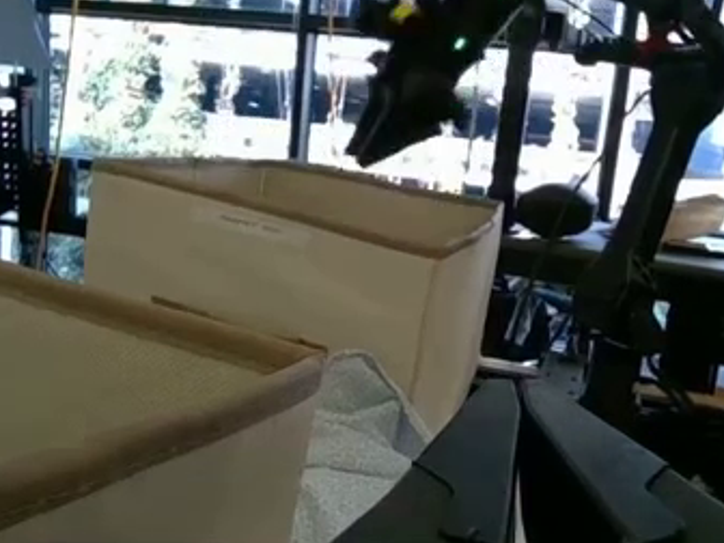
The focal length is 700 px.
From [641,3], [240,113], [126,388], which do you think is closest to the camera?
[126,388]

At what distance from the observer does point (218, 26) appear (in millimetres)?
3295

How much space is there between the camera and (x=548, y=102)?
2910 millimetres

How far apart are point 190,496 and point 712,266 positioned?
1.112 m

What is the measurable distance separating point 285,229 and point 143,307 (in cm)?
28.9

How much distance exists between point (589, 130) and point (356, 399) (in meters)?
2.643

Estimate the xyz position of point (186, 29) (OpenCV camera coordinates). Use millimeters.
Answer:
(-793, -1106, 3320)

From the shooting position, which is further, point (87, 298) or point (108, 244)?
point (108, 244)

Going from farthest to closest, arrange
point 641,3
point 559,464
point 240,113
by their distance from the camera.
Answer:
point 240,113, point 641,3, point 559,464

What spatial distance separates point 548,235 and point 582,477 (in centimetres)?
120.5

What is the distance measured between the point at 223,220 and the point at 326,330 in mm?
113

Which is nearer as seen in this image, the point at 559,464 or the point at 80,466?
the point at 559,464

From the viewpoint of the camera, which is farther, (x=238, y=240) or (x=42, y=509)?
(x=238, y=240)

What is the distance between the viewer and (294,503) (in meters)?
0.194

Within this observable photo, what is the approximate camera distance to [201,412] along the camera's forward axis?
14.9cm

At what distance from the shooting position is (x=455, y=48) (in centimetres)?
56.5

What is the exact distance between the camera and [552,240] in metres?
1.222

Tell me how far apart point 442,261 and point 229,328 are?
0.291 metres

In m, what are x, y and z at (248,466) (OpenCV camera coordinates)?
(-0.026, 0.046, 0.167)

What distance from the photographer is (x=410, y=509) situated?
0.211ft

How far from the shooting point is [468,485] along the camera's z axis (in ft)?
0.224

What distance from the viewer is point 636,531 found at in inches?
2.28

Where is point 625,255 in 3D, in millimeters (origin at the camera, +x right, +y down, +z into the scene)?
(272, -17, 696)
